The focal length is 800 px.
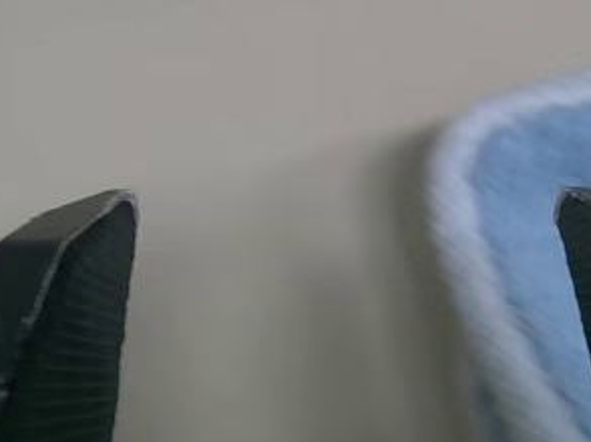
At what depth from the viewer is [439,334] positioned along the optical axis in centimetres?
14.2

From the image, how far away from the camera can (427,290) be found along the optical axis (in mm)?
148

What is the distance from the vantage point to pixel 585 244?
0.315 ft

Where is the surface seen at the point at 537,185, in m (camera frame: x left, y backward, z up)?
(-0.048, -0.160, 0.007)

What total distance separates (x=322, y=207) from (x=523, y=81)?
0.058m

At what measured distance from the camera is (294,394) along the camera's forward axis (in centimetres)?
13.5

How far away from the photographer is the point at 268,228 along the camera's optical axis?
0.158 metres

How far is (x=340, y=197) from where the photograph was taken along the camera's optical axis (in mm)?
162

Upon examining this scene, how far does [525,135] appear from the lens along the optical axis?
169 millimetres

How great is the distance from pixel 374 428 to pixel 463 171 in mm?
58

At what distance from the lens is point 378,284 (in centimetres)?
14.9

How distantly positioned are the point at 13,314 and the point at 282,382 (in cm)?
7.4

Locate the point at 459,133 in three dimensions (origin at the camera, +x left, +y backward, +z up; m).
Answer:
(-0.035, -0.170, 0.019)

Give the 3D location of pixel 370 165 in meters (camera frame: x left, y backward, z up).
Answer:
(-0.016, -0.167, 0.012)

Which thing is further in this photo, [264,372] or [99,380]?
[264,372]

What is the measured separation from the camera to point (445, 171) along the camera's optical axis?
16.4cm

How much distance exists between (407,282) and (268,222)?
0.030 meters

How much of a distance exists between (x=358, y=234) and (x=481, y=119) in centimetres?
4.0

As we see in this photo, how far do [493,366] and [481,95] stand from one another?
6.7cm
